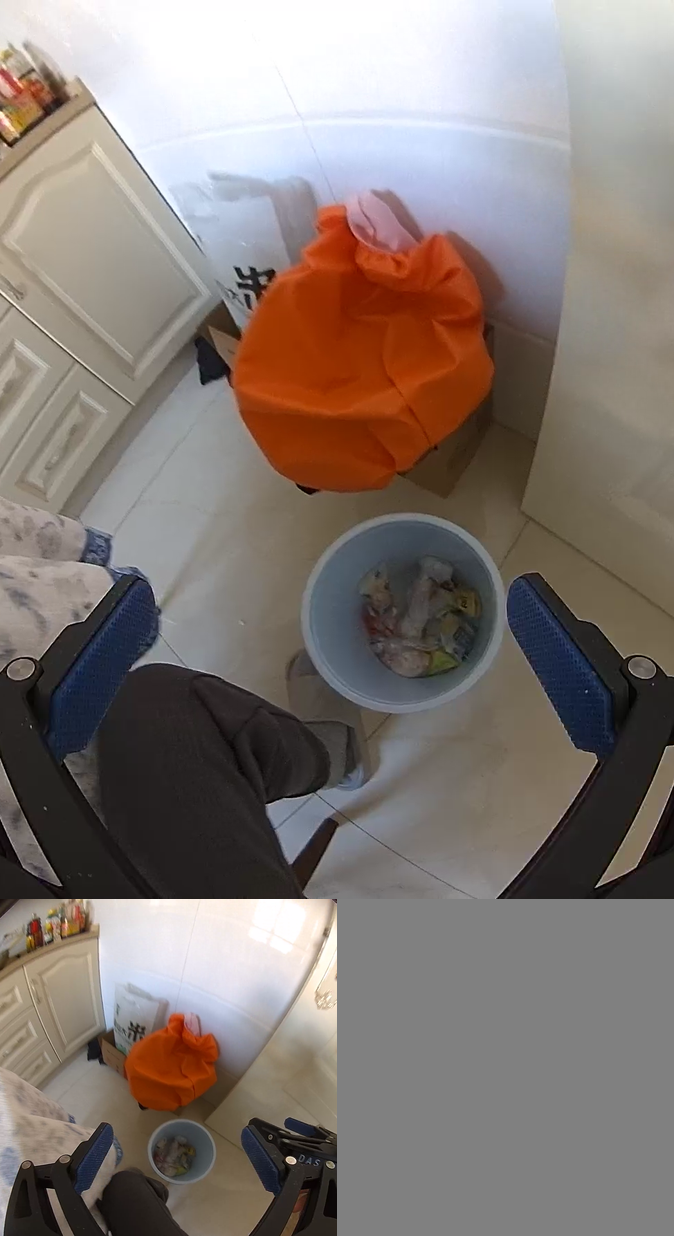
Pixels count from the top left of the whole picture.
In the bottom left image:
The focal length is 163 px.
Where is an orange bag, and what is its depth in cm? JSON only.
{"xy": [170, 1075], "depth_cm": 60.1}
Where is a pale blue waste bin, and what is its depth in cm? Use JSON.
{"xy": [210, 1147], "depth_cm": 57.4}
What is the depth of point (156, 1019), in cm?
63.3
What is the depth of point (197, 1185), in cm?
68.8
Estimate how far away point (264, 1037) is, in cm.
49.5
